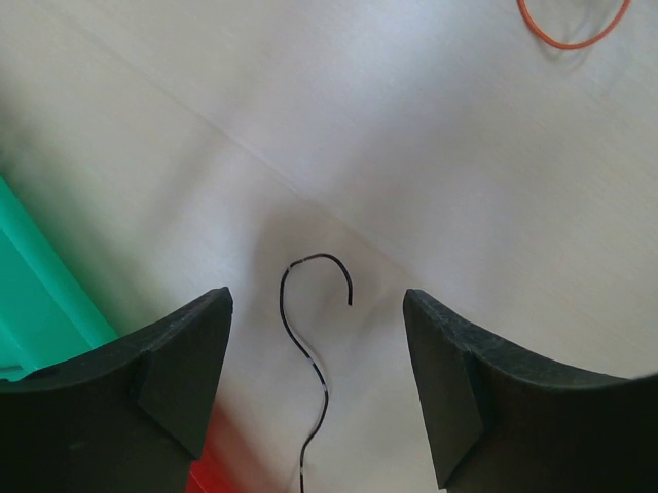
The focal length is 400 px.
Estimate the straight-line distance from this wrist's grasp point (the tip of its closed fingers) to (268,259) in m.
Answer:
0.038

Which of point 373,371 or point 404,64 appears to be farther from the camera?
point 373,371

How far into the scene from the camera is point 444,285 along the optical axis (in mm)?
180

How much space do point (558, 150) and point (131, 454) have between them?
181 mm

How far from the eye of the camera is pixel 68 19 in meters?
0.157

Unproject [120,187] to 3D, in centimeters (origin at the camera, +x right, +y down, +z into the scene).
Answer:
(-9.0, -2.8, 17.1)

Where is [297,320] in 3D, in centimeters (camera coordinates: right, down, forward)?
(-1.6, 3.1, 18.4)

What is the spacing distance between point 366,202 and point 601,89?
4.16 inches

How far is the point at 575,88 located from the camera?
16.2 cm

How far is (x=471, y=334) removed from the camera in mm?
97

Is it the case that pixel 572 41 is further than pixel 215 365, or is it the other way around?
pixel 572 41

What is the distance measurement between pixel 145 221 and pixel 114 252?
0.021m

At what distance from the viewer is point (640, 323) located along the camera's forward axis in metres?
0.184

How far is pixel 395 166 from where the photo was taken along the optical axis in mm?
169

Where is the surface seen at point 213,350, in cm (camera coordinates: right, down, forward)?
(-3.7, 3.1, 12.6)

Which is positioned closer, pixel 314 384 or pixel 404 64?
pixel 404 64

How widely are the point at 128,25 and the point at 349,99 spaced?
0.302 ft

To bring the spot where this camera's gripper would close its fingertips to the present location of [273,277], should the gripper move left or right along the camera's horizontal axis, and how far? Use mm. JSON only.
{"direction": "left", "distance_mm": 20}

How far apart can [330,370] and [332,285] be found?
0.042 meters

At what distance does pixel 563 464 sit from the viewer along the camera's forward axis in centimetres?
5.3

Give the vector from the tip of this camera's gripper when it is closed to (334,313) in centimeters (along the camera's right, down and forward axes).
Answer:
(0.7, 1.2, 3.4)

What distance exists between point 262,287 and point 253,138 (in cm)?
6.5

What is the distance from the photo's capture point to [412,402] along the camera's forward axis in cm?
19.3

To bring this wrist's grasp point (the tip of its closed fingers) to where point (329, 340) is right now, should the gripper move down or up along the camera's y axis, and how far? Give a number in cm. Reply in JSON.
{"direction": "down", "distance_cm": 2.5}

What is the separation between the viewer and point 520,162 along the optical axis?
0.168 metres
